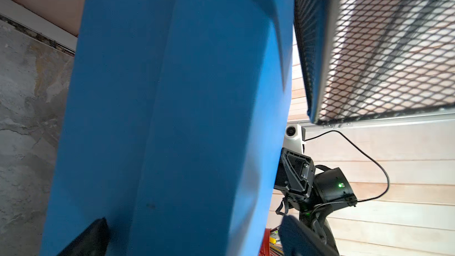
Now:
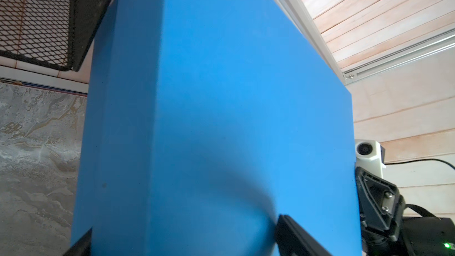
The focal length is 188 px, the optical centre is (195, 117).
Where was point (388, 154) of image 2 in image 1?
[359, 193]
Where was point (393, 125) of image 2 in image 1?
[368, 171]
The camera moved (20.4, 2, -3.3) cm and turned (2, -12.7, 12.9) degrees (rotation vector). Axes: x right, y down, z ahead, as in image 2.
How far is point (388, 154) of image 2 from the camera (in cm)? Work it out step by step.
In image 1: (359, 193)
Lens distortion: small, but non-square pixels can throw off triangulation
Depth by eye ≈ 55.5 cm
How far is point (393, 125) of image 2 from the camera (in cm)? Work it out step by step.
In image 1: (368, 171)
Lens distortion: small
Without the rotation = (368, 171) rotated by (-2, 12.7, -12.9) degrees = (481, 137)
Disparity in x = 481 − 393 = 88 px
Pixels from centre = 481 − 195 = 286 px
Depth = (focal length × move right − pixels from centre × move ahead) / disparity = (188 × 20.4 − 286 × (-3.3)) / 88 = (3835.2 − (-943.8)) / 88 = 4779 / 88 = 54.3 cm
